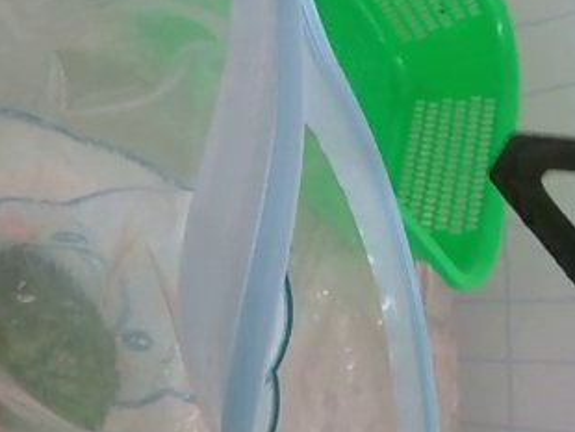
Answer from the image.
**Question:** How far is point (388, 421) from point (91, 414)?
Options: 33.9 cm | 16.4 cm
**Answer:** 33.9 cm

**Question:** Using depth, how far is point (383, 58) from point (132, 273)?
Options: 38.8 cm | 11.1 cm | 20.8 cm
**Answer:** 38.8 cm

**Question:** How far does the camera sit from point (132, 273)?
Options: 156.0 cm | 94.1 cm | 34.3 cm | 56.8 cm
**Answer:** 34.3 cm

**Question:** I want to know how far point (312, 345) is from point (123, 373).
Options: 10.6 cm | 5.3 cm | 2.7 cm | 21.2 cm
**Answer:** 21.2 cm

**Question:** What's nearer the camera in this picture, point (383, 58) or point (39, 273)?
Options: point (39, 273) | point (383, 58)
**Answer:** point (39, 273)

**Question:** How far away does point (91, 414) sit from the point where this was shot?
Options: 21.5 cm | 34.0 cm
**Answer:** 34.0 cm

